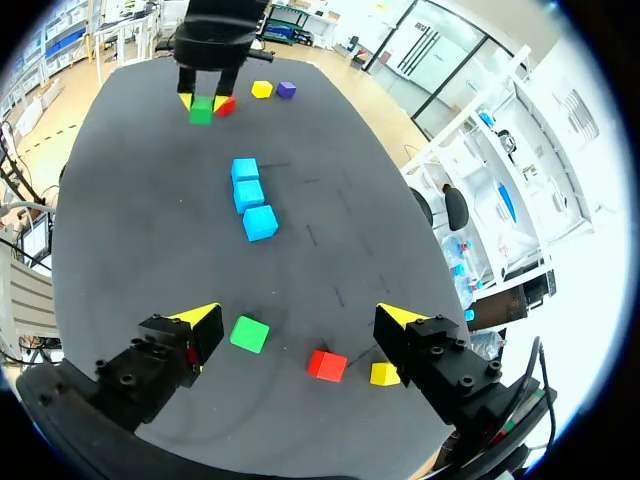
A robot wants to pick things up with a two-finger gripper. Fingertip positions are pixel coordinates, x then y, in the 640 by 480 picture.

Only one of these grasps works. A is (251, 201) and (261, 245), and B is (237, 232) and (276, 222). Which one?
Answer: B

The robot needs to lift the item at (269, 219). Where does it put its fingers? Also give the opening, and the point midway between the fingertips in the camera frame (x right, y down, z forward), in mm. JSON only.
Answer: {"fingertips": [[229, 232], [283, 221]], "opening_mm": 71, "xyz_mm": [-59, -8, 253]}

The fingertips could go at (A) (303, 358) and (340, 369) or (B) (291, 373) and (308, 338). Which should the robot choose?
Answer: A

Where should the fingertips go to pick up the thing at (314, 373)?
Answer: [[304, 389], [337, 339]]

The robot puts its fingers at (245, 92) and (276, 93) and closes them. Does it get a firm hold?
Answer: Yes

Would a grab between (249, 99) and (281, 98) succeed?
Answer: No

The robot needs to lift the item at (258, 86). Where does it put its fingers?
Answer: [[245, 93], [275, 91]]

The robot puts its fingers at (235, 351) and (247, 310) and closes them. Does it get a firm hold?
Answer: Yes

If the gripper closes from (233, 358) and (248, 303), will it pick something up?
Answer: Yes

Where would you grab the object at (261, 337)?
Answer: [[223, 322], [269, 342]]

